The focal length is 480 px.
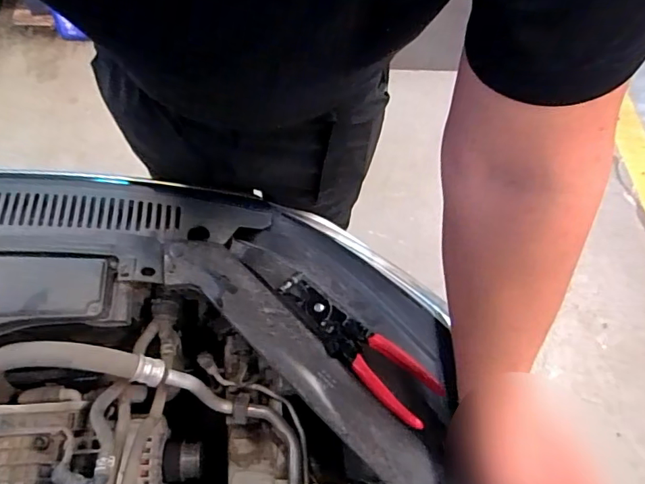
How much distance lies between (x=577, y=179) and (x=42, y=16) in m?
2.317

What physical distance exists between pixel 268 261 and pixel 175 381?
0.190 m

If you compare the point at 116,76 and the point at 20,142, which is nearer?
the point at 116,76

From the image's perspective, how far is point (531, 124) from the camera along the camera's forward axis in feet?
0.934

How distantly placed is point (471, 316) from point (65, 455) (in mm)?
490

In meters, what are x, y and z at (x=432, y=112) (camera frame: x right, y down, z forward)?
(0.431, -0.508, 1.921)

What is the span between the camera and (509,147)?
0.299 metres

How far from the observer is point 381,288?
2.074 feet

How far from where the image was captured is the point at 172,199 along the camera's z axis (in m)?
0.701

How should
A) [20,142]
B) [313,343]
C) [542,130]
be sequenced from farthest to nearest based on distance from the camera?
1. [20,142]
2. [313,343]
3. [542,130]

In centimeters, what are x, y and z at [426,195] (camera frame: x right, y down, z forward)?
(38.5, -17.4, 181.6)

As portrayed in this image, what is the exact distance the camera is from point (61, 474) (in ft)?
1.590

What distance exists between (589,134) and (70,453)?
2.015ft

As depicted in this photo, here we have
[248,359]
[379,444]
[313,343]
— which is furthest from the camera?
[248,359]

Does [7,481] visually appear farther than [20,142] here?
No

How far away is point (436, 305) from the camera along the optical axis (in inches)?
25.05

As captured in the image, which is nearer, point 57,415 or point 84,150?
point 57,415

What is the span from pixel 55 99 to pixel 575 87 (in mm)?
2070

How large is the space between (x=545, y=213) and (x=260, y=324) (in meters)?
0.359

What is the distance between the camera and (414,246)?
1.681m

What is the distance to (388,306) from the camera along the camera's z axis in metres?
0.613

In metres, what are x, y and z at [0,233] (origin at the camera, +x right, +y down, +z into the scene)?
(-0.449, -0.012, 0.650)

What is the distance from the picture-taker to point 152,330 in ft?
2.164
